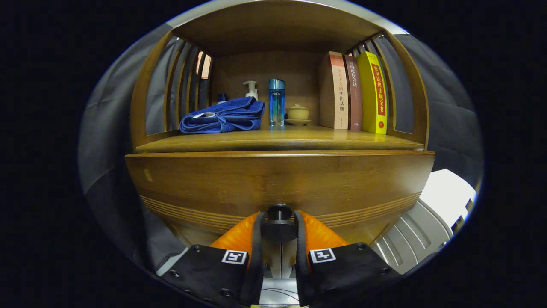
- Between the dark round knob located at (278, 224) and the drawer located at (280, 182), how far is it?
[A] 2.4 centimeters [B] 7.0 centimeters [C] 4.9 centimeters [D] 3.4 centimeters
- [C] 4.9 centimeters
- Estimate the extra distance from the camera to the white pump bottle located at (251, 90) compared with the wooden shelf located at (280, 143).
[A] 27.2 centimeters [B] 6.1 centimeters [C] 10.0 centimeters [D] 16.5 centimeters
- [A] 27.2 centimeters
- How far is the drawer located at (280, 182) from me, looking through this camera?
[A] 14.0 centimeters [B] 33.4 centimeters [C] 21.6 centimeters
- [A] 14.0 centimeters
- distance camera the dark round knob located at (278, 224)
[A] 18.2 centimeters [B] 11.3 centimeters
- [B] 11.3 centimeters
- Identify whichever of the tall blue bottle located at (276, 102) and the folded blue towel located at (222, 116) lies farther from the camera.
[A] the tall blue bottle [B] the folded blue towel
- [A] the tall blue bottle
- Roughly how far is the wooden shelf located at (280, 143) from the white pump bottle located at (251, 90) in the actual scene?
[A] 23.1 centimeters [B] 13.9 centimeters [C] 38.5 centimeters
- [C] 38.5 centimeters
- How far does the small lidded cup located at (297, 113) lie from the point of view of this shot?
[A] 74.6 centimeters [B] 136.7 centimeters [C] 40.7 centimeters
- [C] 40.7 centimeters
